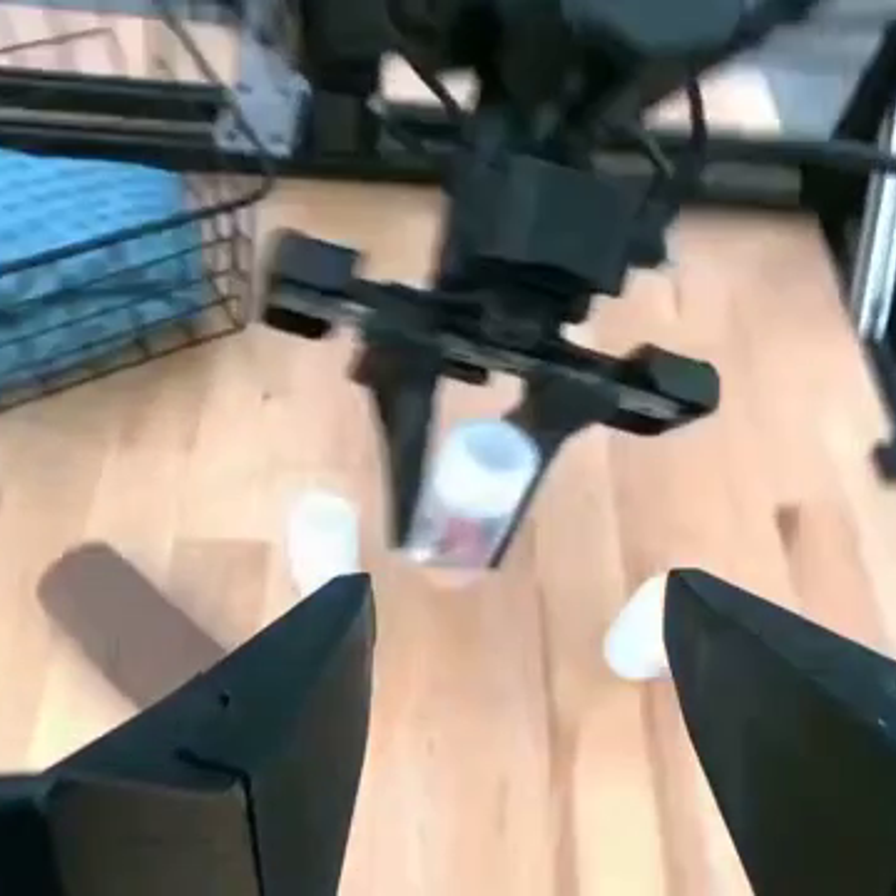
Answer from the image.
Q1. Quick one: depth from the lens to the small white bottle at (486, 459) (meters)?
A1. 0.258 m.

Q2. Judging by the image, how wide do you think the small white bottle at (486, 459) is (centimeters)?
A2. 3.2 cm.

